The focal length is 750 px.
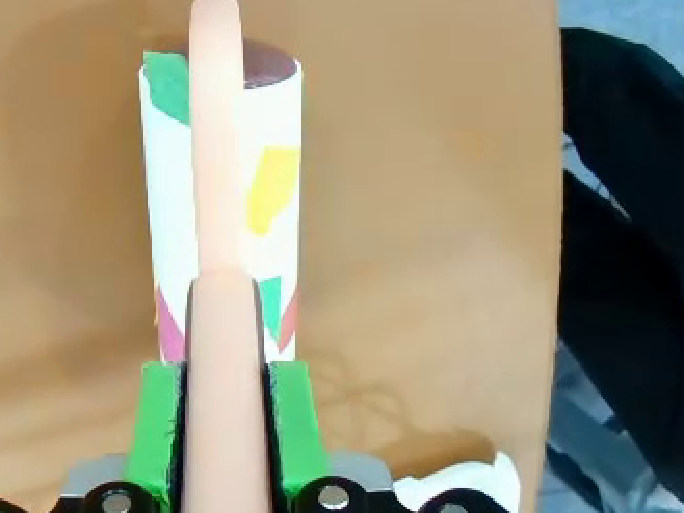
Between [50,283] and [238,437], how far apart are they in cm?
13.3

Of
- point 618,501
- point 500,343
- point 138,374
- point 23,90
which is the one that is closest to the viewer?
point 23,90

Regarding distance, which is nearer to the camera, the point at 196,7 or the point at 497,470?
the point at 196,7

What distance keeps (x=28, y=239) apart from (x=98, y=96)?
0.05 meters

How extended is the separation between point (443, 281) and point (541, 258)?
1.92 inches

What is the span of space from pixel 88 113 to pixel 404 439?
19.9 centimetres

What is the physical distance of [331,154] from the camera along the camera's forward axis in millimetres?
254

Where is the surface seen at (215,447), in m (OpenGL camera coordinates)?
(-0.021, -0.032, -0.123)

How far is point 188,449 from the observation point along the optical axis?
12.3 cm

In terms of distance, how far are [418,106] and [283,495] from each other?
172 millimetres

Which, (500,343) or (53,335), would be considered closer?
(53,335)

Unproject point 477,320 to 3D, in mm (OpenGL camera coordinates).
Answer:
(57, -27, -316)

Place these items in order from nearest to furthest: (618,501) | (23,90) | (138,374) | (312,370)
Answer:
(23,90)
(138,374)
(312,370)
(618,501)

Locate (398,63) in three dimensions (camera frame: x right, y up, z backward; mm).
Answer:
(20, 65, -249)

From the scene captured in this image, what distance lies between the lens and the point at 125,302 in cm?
24.6

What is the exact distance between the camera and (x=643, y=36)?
1.36 m

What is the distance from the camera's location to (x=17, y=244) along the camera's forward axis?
22.2 centimetres

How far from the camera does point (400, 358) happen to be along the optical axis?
30.7 centimetres

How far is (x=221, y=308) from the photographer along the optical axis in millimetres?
150

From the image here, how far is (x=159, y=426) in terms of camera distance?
12.3 centimetres

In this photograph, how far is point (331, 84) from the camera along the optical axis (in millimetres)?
242

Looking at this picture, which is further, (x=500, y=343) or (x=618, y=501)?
(x=618, y=501)

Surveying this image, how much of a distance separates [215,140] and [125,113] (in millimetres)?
71
